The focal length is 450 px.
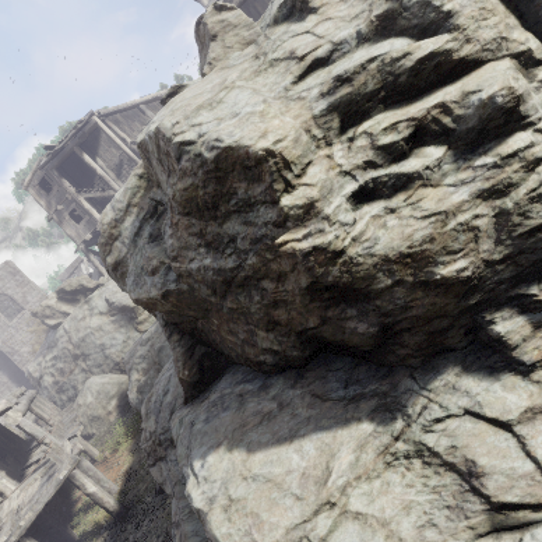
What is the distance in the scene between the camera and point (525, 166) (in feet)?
13.8

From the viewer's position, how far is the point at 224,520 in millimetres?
4796

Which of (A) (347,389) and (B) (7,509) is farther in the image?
(B) (7,509)

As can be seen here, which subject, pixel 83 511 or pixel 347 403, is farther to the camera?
pixel 83 511

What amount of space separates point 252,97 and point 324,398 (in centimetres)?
343

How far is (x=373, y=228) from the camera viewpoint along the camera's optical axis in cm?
435

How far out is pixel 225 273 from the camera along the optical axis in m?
5.06

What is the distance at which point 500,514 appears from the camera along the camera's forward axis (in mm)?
4110

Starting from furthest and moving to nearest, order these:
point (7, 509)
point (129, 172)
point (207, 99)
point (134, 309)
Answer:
point (129, 172) → point (134, 309) → point (7, 509) → point (207, 99)

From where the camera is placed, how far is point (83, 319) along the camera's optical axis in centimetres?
2479

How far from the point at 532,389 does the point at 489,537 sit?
137cm

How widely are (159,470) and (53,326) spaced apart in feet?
63.6

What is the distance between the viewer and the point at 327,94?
454 centimetres

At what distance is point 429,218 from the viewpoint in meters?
4.23

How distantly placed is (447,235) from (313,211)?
1184 millimetres

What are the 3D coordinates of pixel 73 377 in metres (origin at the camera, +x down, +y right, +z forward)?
(6.34, -11.79, 24.92)

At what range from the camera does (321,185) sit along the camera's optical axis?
4.29 metres

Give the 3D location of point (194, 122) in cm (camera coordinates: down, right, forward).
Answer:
(-155, -82, 466)

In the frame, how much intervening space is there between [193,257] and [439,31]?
10.8 ft

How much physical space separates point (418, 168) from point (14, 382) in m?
42.4

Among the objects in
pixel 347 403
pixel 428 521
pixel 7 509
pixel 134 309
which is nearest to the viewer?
pixel 428 521

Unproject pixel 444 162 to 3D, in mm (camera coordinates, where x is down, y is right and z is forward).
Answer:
(-981, 1545, 4393)

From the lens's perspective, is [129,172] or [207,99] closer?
[207,99]
